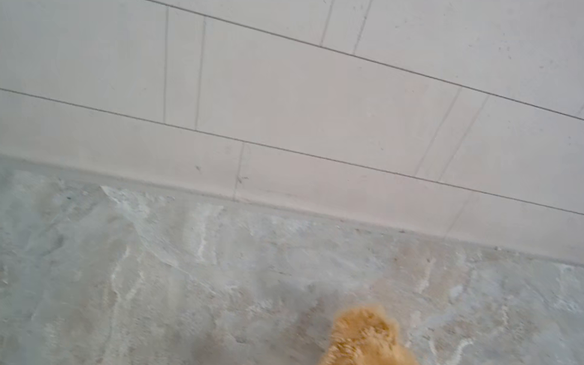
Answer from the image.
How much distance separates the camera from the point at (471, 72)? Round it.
The z-distance from the camera to the point at (471, 72) is 0.49 m.
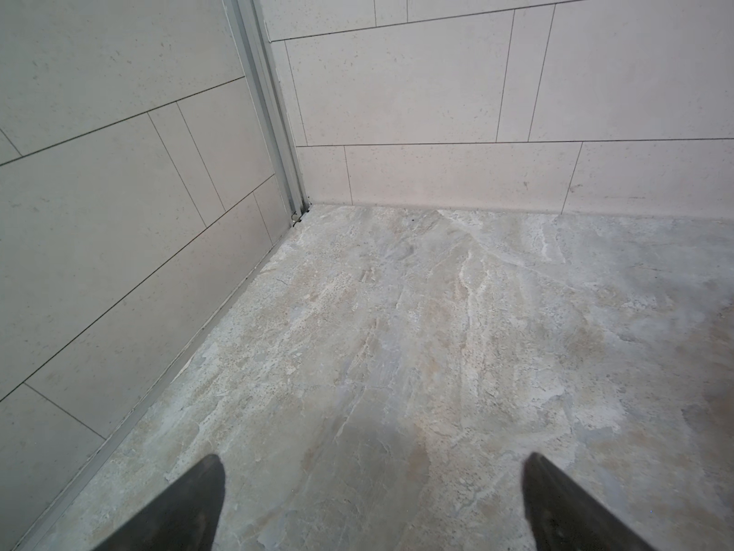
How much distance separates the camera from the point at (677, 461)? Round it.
The z-distance from the camera to the point at (677, 461) is 0.18 m.
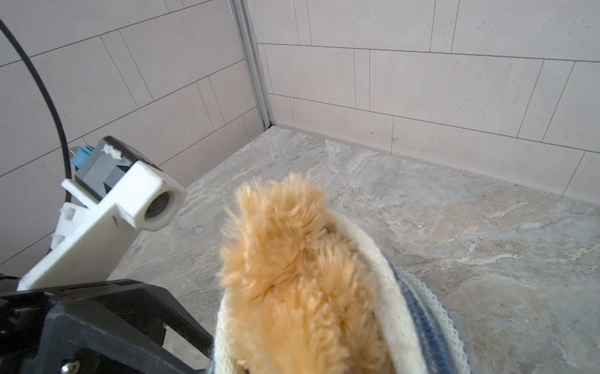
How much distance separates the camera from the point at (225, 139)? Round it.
The z-distance from the camera to the point at (225, 139) is 0.84 m.
